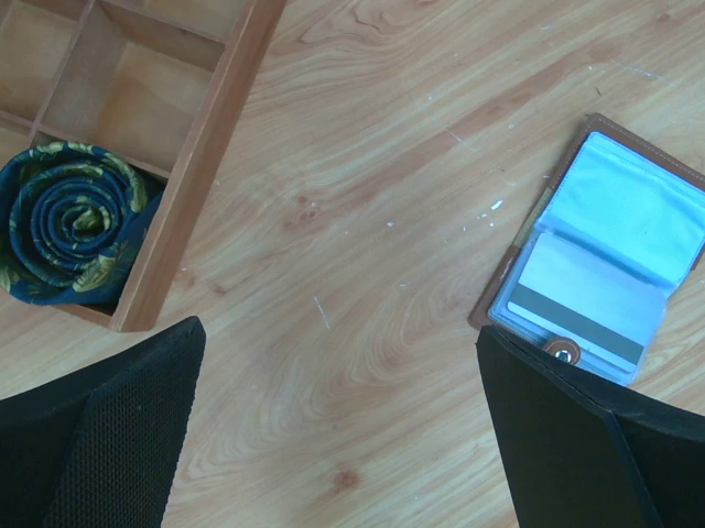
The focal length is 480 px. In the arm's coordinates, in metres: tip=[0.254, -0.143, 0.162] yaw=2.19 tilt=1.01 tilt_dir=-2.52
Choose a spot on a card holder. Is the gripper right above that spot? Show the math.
Card holder: pixel (602, 255)
Where the gripper would land: (345, 331)
Gap right in the image ≈ 0.160 m
Gap up in the image ≈ 0.051 m
Image right, in the arm's axes = (cos(yaw), sin(yaw)) = (cos(2.19), sin(2.19)) = (-0.580, 0.814)
Image up, in the arm's axes = (-sin(yaw), cos(yaw)) = (-0.814, -0.580)
Move = gap right × image right + gap up × image up = 0.160 × (-0.580, 0.814) + 0.051 × (-0.814, -0.580) = (-0.134, 0.101) m
Target = tip + move = (0.254, -0.143) + (-0.134, 0.101) = (0.120, -0.042) m
Length of the move = √((-0.134)² + 0.101²) = 0.168 m
Lined up (within 0.02 m)? 0.168 ≥ 0.02, so no
